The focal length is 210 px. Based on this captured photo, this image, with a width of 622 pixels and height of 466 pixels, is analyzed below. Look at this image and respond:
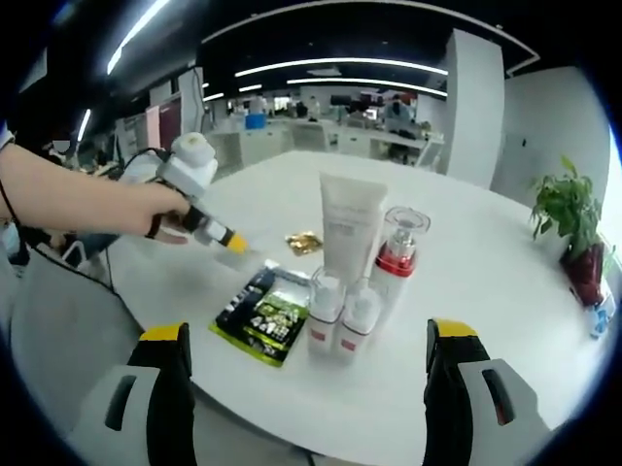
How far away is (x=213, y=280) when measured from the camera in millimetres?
321

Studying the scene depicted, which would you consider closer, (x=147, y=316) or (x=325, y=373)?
(x=325, y=373)

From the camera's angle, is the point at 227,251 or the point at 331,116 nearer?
the point at 227,251

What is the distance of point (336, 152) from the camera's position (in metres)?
2.373

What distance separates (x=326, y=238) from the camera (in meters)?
0.205

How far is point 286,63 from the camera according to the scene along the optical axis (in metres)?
3.374

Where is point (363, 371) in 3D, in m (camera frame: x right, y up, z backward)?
(0.066, -0.161, -0.196)

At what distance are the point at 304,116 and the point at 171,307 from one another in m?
4.844

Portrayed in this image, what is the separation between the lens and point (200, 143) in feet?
0.703

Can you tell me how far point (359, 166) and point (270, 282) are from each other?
77.2cm

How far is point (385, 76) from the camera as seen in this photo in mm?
3217

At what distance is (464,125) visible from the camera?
1.727 meters

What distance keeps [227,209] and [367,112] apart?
4271 millimetres

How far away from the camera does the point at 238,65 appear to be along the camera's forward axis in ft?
11.359

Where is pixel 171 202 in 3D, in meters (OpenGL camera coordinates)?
(-0.162, 0.038, -0.206)

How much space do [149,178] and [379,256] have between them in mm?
653

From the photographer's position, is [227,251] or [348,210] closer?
[348,210]

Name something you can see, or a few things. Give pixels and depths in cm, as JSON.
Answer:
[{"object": "green sachet", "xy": [260, 315], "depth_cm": 26.4}, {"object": "tube", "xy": [351, 225], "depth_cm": 18.4}]
